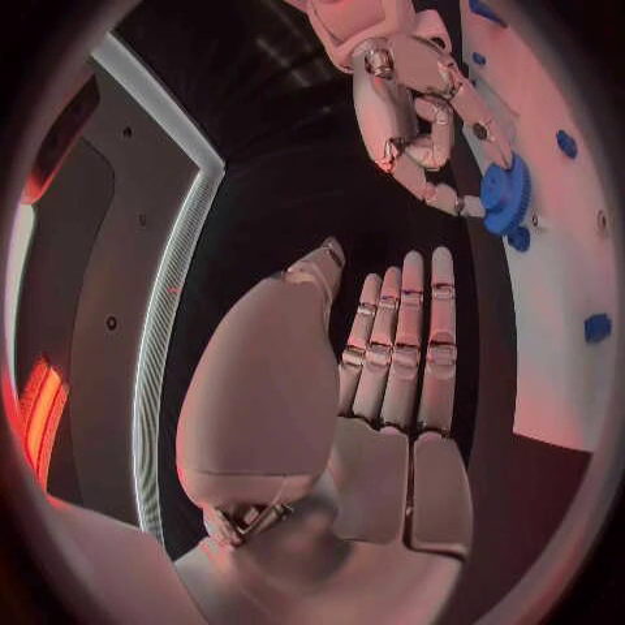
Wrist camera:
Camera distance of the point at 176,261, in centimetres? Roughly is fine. approx. 108 cm
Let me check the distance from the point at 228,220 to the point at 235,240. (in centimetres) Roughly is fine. approx. 20 cm
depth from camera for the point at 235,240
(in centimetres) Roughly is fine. approx. 97 cm
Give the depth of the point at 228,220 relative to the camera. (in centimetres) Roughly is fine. approx. 106 cm
